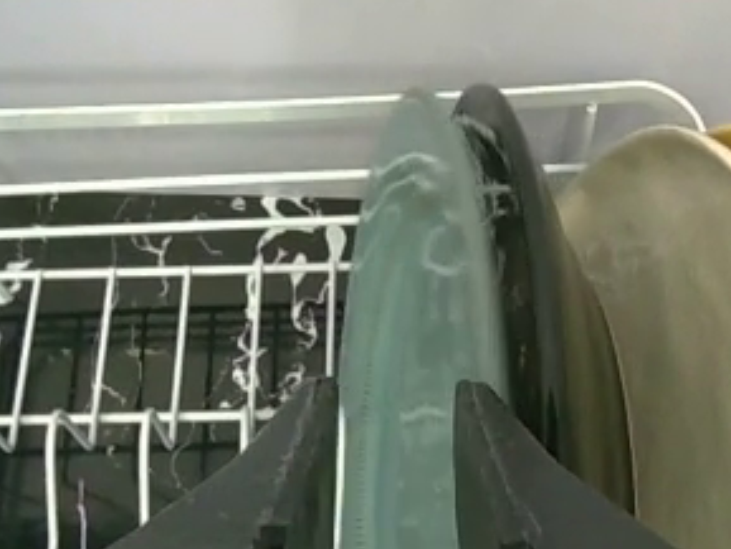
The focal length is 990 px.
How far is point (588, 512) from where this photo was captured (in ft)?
0.304

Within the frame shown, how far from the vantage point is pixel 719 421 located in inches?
8.73

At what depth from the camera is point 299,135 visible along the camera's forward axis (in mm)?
388

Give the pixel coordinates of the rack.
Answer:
[94,125]

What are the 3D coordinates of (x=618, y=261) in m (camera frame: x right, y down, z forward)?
(0.073, -0.004, 0.284)

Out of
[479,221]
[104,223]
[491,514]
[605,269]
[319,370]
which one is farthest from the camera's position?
[104,223]

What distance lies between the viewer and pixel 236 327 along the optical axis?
41.7cm

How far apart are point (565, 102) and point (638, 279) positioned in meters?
0.083

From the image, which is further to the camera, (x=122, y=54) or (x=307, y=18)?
(x=122, y=54)

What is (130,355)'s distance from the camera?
1.363 ft

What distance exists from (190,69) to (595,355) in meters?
0.218

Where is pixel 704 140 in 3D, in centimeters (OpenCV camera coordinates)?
(8.2, -3.2, 23.7)

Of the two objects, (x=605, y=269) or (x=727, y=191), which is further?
(x=605, y=269)

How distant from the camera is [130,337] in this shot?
1.374 feet

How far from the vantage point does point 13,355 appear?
42.0cm

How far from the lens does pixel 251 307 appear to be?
1.374ft

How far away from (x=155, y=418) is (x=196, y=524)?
0.316 metres

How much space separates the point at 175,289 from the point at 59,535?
10.9 cm
